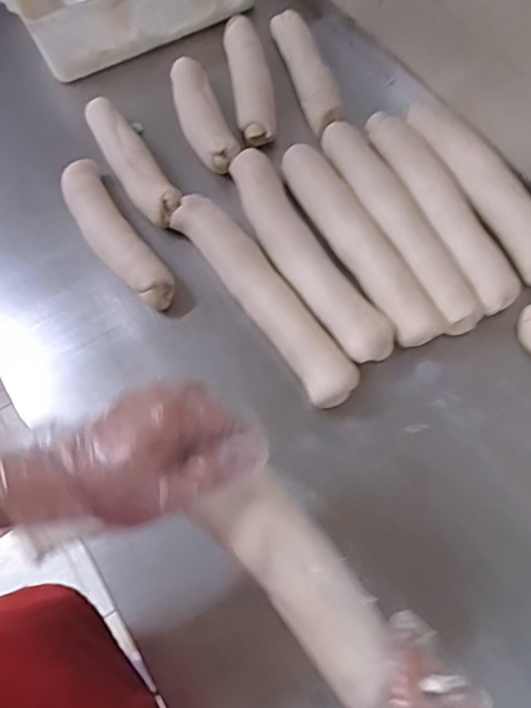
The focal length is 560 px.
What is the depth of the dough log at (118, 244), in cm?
63.4
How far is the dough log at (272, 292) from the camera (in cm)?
59.2
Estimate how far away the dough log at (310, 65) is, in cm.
74.2
